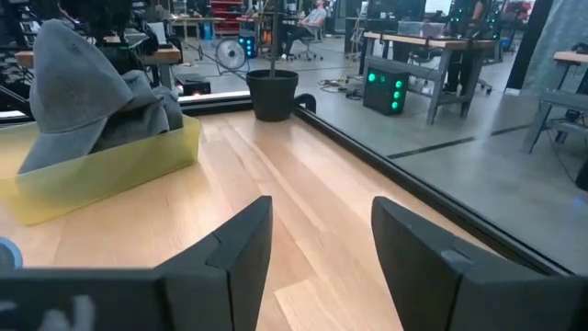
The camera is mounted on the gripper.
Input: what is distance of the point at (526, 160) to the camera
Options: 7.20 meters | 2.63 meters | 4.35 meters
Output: 2.63 meters
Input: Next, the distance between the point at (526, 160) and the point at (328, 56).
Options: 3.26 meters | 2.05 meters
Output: 3.26 meters
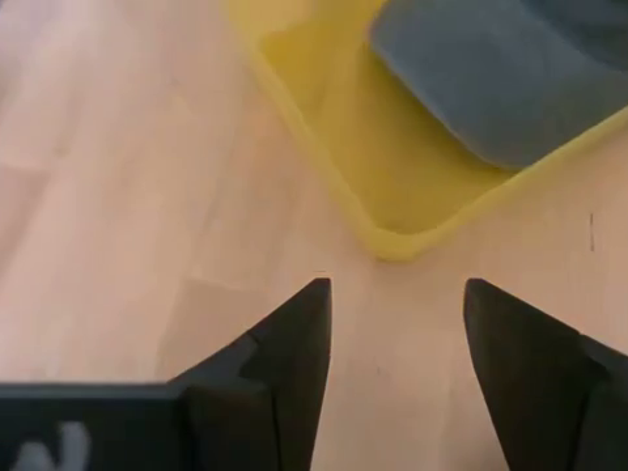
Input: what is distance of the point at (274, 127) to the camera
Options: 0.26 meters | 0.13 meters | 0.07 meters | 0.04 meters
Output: 0.26 meters
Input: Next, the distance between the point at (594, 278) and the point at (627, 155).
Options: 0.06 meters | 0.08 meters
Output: 0.08 meters
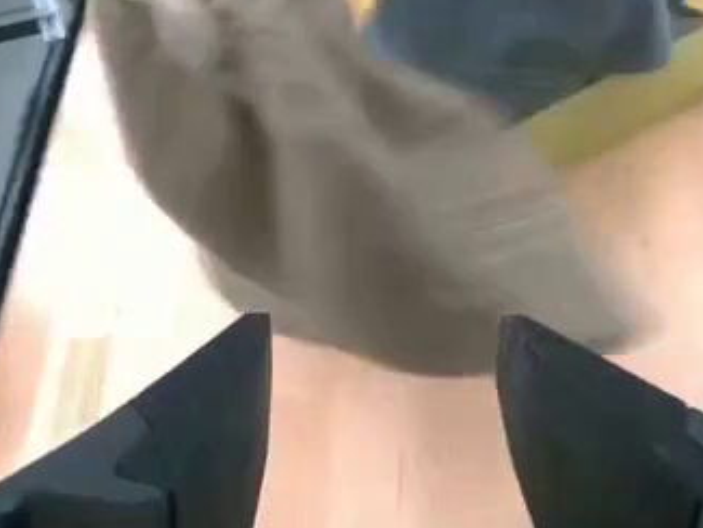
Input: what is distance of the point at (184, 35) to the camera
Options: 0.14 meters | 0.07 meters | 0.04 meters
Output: 0.14 meters
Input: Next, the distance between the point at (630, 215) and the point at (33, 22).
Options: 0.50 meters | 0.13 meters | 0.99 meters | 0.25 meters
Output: 0.50 meters
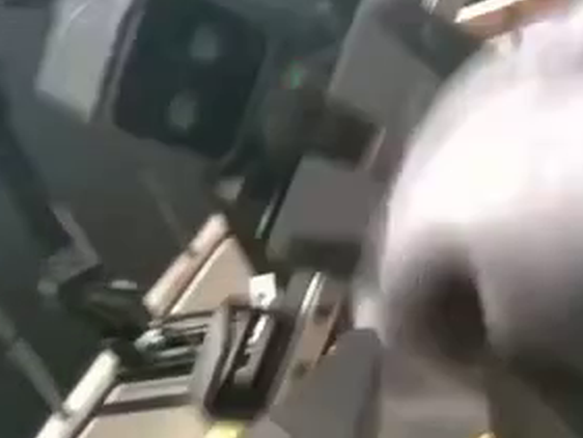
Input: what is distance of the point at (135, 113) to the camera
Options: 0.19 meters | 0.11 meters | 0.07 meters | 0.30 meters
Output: 0.19 meters
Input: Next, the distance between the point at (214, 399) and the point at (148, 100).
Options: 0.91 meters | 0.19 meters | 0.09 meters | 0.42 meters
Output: 0.09 meters
